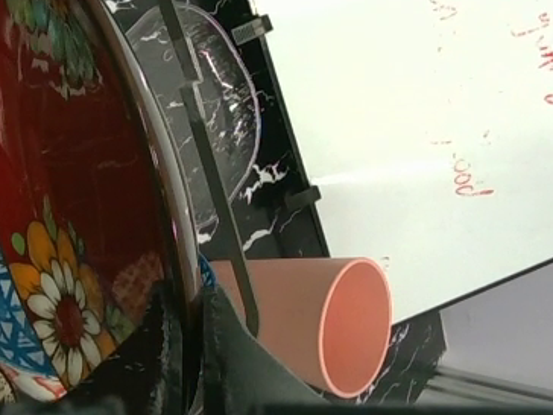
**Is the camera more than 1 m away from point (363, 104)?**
No.

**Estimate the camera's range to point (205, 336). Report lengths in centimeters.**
Roughly 10.2 cm.

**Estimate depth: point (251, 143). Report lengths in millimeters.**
Approximately 492 mm.

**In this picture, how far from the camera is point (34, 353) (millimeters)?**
About 237 mm from the camera.

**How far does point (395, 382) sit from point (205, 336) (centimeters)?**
66.2 cm

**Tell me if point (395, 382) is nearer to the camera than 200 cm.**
Yes.

